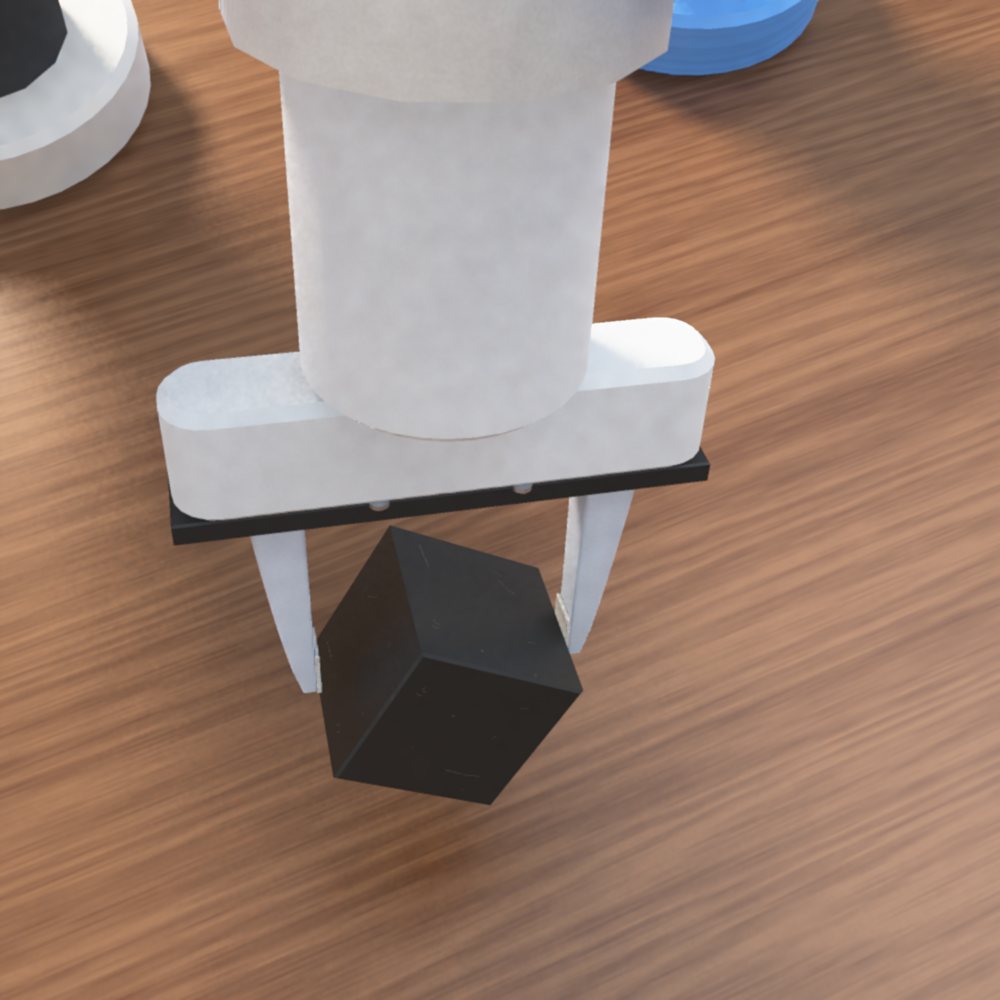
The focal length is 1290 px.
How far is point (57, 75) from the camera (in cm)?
54.7
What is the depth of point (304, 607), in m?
0.32
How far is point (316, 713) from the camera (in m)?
0.45
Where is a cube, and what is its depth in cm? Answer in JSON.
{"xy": [442, 670], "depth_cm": 31.6}
